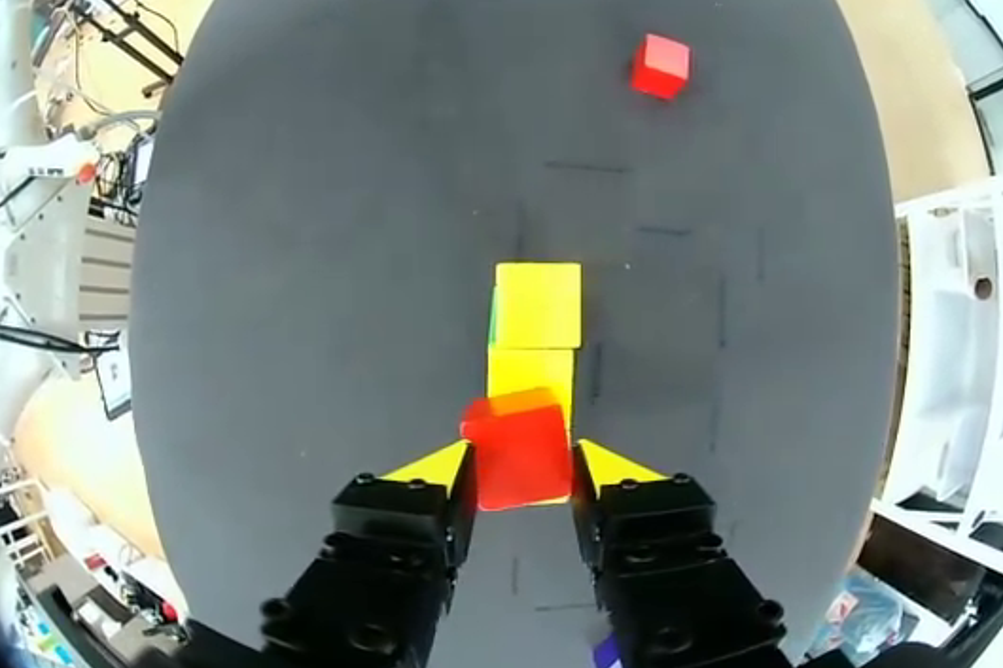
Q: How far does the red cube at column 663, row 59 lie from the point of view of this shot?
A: 21.0 cm
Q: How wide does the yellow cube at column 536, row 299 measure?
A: 3.0 cm
